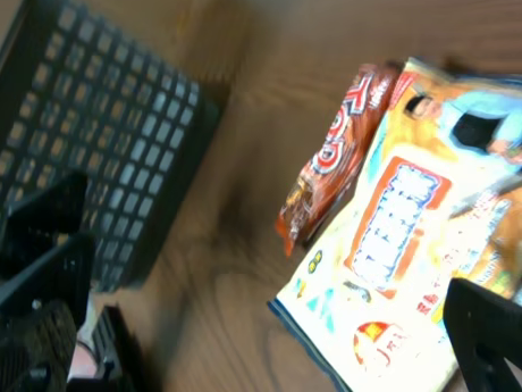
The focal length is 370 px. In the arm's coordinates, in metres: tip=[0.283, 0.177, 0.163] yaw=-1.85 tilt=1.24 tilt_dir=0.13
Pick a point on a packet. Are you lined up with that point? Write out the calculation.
Packet: pixel (488, 146)
Going straight down, the gripper lands at: (506, 385)
Offset right in the picture ≈ 0.047 m (measured parallel to the ground, though from here the point appears left of the landing spot)
Offset up in the picture ≈ 0.102 m
Picture right, in the arm's axes = (cos(yaw), sin(yaw)) = (cos(-1.85), sin(-1.85)) = (-0.276, -0.961)
Picture up, in the arm's axes = (-sin(yaw), cos(yaw)) = (0.961, -0.276)
Move = offset right × picture right + offset up × picture up = 0.047 × (-0.276, -0.961) + 0.102 × (0.961, -0.276) = (0.085, -0.073) m
New position = tip + move = (0.283, 0.177) + (0.085, -0.073) = (0.368, 0.104) m
Distance to move = √(0.085² + (-0.073)²) = 0.112 m
Lined up (within 0.02 m)? 0.112 ≥ 0.02, so no
